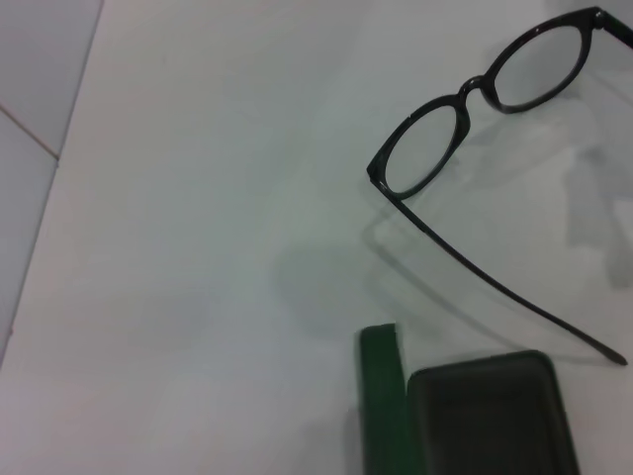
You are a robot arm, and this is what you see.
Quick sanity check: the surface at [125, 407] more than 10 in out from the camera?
yep
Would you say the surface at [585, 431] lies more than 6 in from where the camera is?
yep
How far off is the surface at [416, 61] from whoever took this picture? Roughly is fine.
Close to 15 in.
